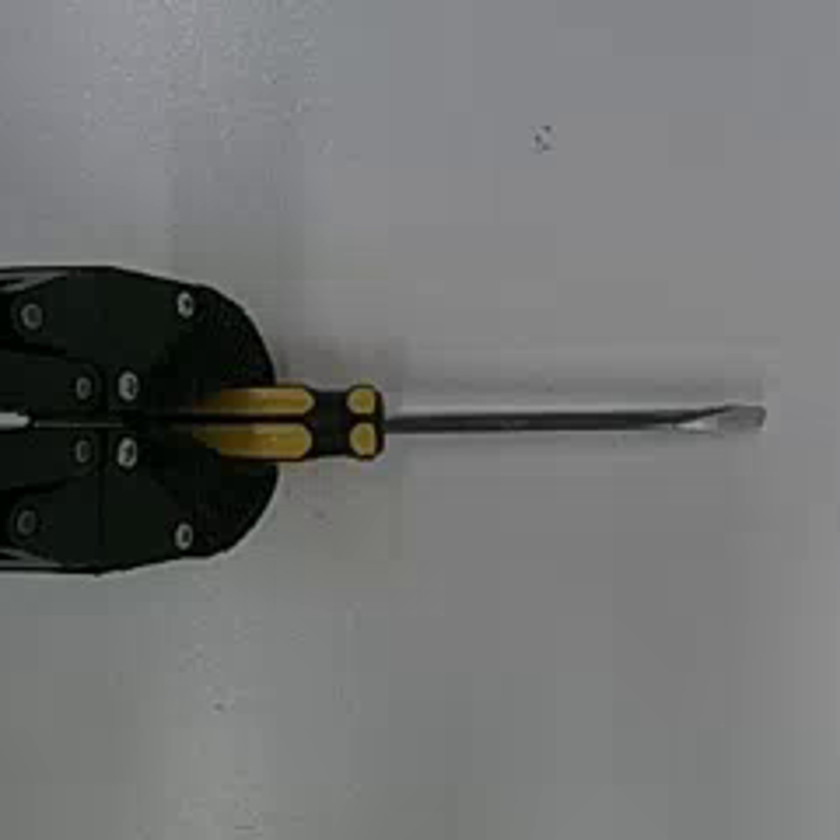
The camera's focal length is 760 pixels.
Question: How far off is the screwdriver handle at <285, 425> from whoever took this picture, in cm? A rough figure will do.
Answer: 18cm

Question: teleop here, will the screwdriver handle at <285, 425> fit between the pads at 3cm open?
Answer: yes

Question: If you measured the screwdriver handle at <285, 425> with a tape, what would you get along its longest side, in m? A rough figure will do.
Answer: 0.04m

